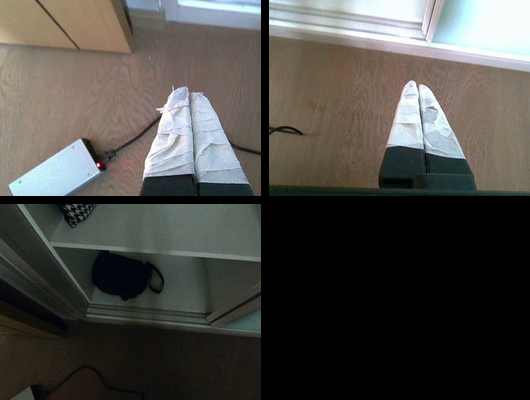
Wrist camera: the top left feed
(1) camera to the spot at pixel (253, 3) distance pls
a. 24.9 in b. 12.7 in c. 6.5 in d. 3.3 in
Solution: a. 24.9 in
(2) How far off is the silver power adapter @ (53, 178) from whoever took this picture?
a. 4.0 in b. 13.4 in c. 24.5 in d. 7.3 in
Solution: c. 24.5 in
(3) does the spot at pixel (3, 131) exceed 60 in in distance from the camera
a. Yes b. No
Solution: b. No
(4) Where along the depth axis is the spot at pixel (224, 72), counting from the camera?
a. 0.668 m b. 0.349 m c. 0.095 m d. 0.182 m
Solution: a. 0.668 m
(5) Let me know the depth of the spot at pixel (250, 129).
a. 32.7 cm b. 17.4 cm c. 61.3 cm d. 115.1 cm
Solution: c. 61.3 cm
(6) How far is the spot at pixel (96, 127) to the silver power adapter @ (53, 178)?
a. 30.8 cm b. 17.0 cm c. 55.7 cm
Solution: b. 17.0 cm
